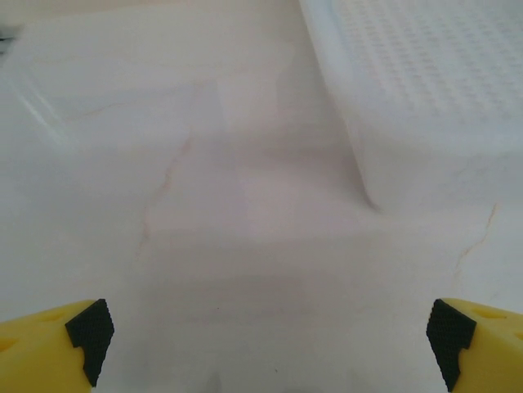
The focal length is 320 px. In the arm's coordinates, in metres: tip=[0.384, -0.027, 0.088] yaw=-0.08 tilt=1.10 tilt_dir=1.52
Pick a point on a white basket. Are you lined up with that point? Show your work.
White basket: at (423, 74)
Going straight down, the gripper lands at: (277, 363)
Offset right in the picture ≈ 0.122 m
Offset up in the picture ≈ 0.199 m
Picture right, in the arm's axes = (cos(yaw), sin(yaw)) = (cos(-0.08), sin(-0.08)) = (0.997, -0.080)
Picture up, in the arm's axes = (-sin(yaw), cos(yaw)) = (0.080, 0.997)
Move = offset right · picture right + offset up · picture up = 0.122 · (0.997, -0.080) + 0.199 · (0.080, 0.997) = (0.138, 0.189) m
Target = tip + move = (0.384, -0.027) + (0.138, 0.189) = (0.522, 0.162) m
Length of the move = √(0.138² + 0.189²) = 0.234 m
Lined up (within 0.02 m)? 0.234 ≥ 0.02, so no
